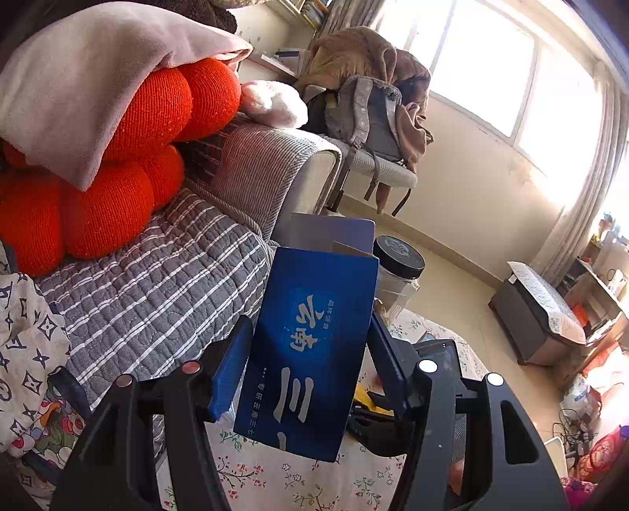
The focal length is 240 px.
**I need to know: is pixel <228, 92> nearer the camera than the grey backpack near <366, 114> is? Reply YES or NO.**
YES

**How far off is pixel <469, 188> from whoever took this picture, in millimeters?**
1442 mm

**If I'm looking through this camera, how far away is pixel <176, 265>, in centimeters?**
23 cm

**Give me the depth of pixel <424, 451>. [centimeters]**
4 cm

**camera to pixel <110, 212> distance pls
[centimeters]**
17 cm

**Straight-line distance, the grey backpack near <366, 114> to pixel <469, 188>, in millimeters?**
1110 mm

